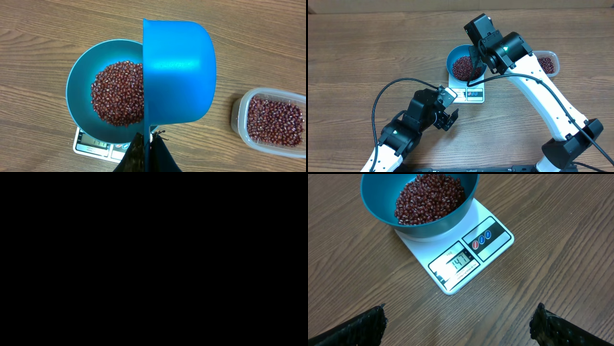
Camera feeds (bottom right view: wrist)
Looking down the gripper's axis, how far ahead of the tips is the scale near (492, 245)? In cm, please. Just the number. 17.4
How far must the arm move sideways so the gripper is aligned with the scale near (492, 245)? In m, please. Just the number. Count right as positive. +0.051
